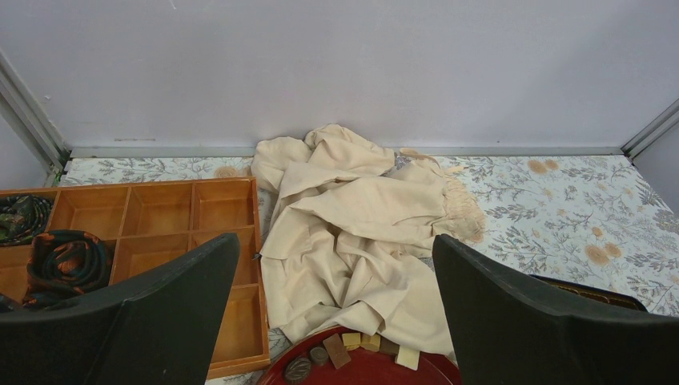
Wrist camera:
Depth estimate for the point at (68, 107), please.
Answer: 510 millimeters.
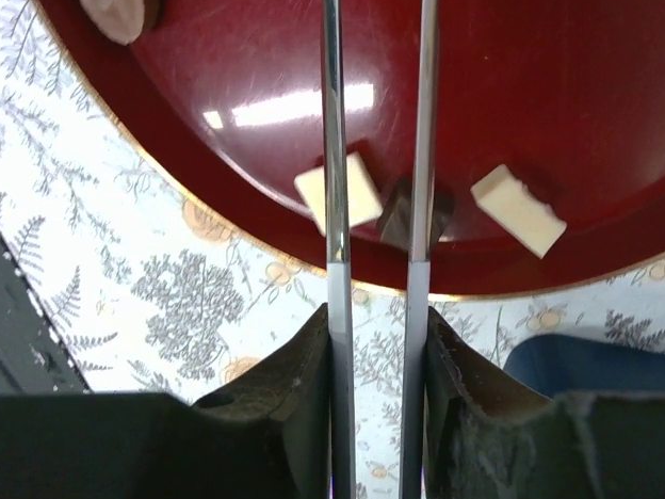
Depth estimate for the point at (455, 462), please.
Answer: 63 millimeters.
